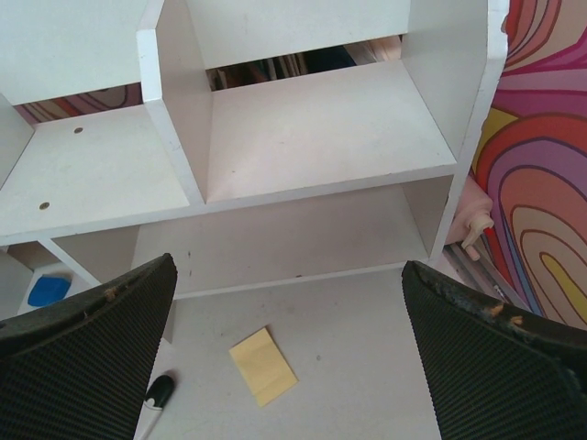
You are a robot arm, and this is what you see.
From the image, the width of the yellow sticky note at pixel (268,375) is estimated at 5.1cm.
